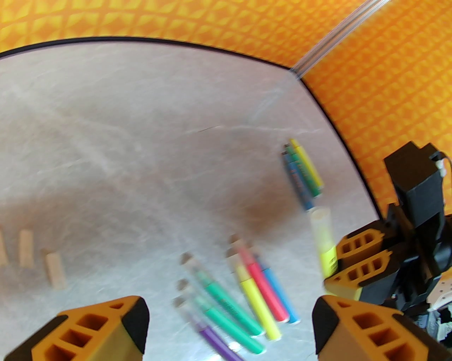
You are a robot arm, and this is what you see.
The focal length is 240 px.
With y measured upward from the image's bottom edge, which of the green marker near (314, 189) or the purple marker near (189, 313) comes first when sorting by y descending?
The green marker.
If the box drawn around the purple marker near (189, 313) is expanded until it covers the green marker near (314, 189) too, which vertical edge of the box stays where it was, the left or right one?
Left.
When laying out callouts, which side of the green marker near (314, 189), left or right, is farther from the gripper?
Right.
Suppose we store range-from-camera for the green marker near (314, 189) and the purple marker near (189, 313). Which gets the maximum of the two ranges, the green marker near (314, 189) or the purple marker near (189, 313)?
The green marker.
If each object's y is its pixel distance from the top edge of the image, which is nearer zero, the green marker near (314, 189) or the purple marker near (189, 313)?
The green marker.
